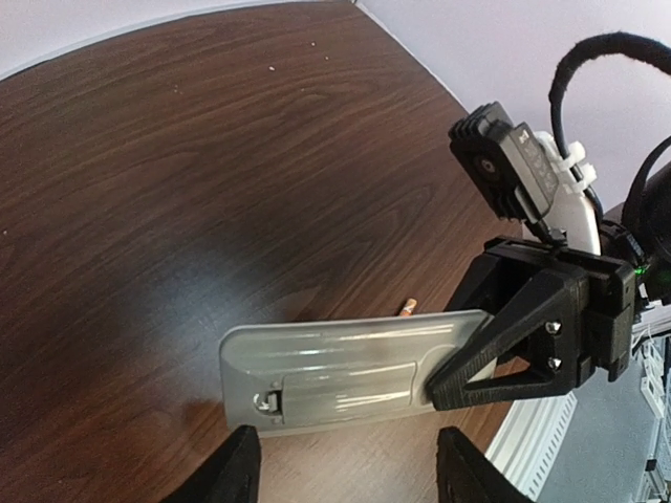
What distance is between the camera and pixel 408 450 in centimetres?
30.8

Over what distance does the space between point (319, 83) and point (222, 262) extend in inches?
11.80

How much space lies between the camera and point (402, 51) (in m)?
0.593

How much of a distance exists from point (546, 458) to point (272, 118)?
0.568m

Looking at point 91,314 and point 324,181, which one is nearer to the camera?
point 91,314

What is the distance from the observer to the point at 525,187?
13.4 cm

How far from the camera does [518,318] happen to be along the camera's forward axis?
0.453ft

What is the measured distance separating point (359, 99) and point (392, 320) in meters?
0.418

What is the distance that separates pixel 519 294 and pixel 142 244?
0.288 meters

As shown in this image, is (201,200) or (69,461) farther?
(201,200)

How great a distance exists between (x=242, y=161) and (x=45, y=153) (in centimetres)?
21.5

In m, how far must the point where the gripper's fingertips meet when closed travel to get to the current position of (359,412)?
0.044

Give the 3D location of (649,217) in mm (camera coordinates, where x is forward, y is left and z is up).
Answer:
(148, -173, 25)

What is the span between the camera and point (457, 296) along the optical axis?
0.180 m

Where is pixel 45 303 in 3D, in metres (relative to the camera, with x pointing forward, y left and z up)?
(0.218, 0.246, -0.034)

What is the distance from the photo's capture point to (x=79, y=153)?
272 mm

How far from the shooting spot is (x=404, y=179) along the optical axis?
44.4cm

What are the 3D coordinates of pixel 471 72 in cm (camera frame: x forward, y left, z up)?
(60.1, -25.1, 37.5)

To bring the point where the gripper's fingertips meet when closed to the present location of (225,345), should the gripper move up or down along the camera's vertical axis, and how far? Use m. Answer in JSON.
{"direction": "up", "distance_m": 0.022}

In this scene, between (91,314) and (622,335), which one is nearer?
(622,335)

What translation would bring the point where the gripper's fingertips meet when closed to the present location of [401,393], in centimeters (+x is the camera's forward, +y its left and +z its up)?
(4.8, -2.3, -0.3)

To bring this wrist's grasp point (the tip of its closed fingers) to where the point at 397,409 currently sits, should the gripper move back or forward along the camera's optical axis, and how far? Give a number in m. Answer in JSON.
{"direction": "forward", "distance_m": 0.049}

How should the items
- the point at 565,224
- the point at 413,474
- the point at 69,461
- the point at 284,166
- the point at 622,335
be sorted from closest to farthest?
the point at 622,335 < the point at 565,224 < the point at 69,461 < the point at 413,474 < the point at 284,166

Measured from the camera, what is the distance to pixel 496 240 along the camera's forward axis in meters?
0.206

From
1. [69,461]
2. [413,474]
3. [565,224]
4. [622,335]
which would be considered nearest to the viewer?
[622,335]

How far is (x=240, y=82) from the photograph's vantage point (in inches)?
15.40

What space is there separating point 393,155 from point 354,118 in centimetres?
7.3
